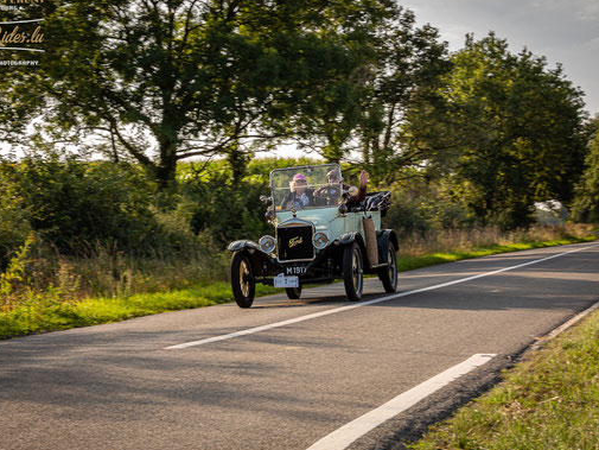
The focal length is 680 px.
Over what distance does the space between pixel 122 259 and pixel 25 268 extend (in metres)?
2.56

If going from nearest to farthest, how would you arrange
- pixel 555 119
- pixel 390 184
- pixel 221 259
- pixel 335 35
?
pixel 221 259 → pixel 335 35 → pixel 390 184 → pixel 555 119

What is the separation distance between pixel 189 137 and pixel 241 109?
2064 mm

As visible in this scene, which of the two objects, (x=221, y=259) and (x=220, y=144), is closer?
(x=221, y=259)

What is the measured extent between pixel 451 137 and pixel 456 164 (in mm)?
1840

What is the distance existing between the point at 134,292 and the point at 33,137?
10979 millimetres

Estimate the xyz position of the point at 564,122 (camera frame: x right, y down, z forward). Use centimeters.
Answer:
(2266, -874, 5861)

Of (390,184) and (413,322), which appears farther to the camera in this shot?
(390,184)

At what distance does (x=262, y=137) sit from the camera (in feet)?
82.8

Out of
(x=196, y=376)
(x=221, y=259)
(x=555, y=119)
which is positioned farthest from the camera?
(x=555, y=119)

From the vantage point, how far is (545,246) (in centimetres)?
3920

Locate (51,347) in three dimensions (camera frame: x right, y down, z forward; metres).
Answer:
(-2.63, 1.30, 7.21)

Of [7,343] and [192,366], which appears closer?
[192,366]

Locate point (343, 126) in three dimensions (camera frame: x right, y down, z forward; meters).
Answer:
(1.60, -3.59, 24.86)

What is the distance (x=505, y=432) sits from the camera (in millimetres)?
3945

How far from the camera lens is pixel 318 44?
24283mm

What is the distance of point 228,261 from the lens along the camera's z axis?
55.6 ft

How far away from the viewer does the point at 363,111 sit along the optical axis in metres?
27.0

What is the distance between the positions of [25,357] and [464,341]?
4.53 metres

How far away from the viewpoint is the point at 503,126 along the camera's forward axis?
52.5m

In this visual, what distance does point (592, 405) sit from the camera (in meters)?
4.51

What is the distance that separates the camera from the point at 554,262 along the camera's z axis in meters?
21.0

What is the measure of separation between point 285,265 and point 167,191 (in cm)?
1111
